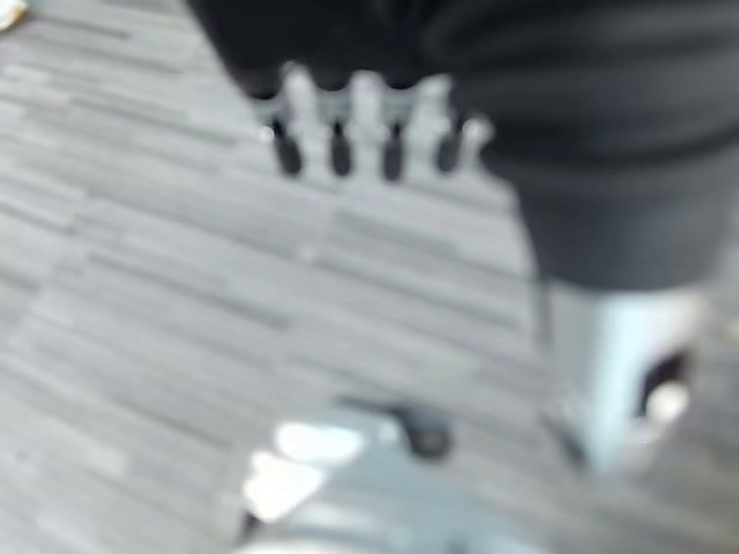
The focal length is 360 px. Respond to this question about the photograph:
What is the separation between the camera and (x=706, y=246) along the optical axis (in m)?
0.103

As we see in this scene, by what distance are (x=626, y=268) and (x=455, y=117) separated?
0.223ft

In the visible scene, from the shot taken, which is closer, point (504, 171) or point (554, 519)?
point (504, 171)

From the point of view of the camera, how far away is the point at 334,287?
59.4 centimetres

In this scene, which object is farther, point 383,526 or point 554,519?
point 554,519

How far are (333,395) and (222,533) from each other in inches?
9.34

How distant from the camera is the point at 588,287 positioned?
0.386ft

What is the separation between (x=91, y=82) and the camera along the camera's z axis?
0.763 metres

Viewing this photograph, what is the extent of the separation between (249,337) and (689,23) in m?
0.589

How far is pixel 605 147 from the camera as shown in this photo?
0.285 ft

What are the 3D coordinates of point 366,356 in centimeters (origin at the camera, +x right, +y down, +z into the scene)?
(-1.6, 8.9, 55.6)

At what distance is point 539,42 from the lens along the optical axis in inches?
3.06

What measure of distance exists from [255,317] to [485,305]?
0.370 m

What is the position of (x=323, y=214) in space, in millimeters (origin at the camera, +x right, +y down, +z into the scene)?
(-94, -150, 635)

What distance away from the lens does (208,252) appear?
63.1 cm

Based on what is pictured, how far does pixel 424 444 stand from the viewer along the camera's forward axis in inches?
20.04

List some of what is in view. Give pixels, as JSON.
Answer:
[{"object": "carpet", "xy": [139, 290]}]

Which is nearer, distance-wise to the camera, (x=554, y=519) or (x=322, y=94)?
(x=322, y=94)
